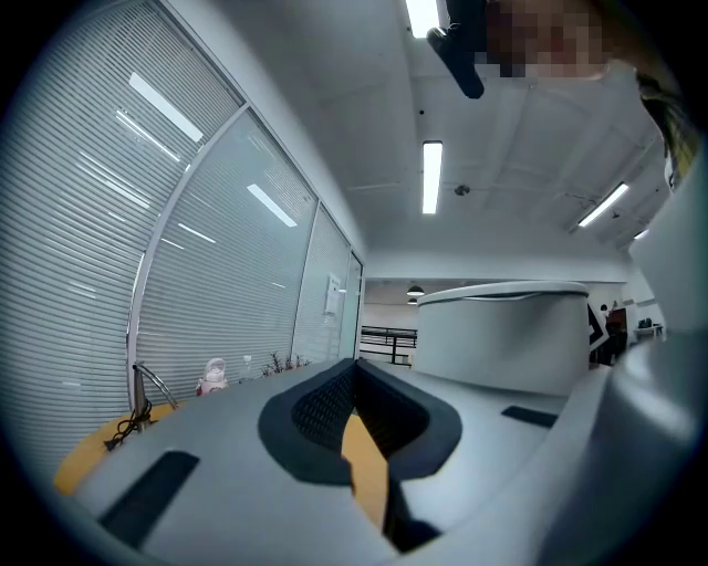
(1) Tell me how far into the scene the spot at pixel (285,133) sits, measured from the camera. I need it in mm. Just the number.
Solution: 1036
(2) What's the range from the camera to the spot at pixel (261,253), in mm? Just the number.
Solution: 983
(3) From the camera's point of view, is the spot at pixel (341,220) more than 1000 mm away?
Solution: Yes
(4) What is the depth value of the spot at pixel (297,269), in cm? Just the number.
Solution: 135.1
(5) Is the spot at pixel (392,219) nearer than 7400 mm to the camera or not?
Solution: Yes
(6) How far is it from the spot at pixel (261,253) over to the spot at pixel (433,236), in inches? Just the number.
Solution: 135.4
